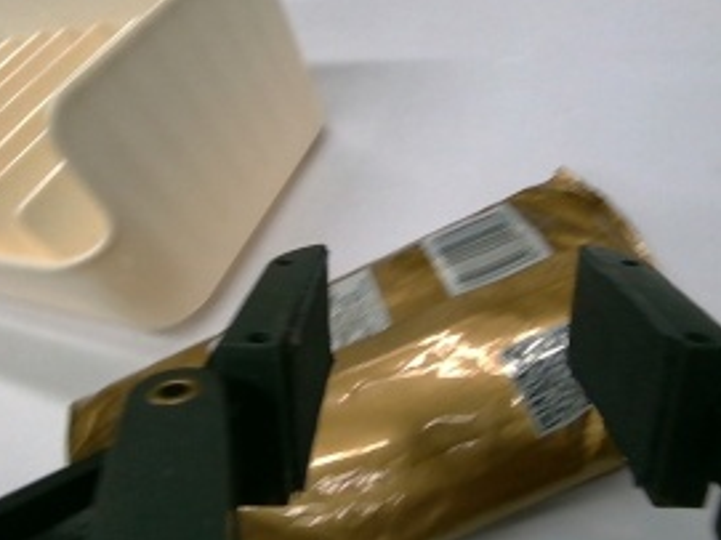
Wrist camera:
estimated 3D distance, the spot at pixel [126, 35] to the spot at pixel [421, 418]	130 mm
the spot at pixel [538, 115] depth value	221 mm
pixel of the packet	[437, 389]
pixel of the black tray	no black tray in view
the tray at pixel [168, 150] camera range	184 mm
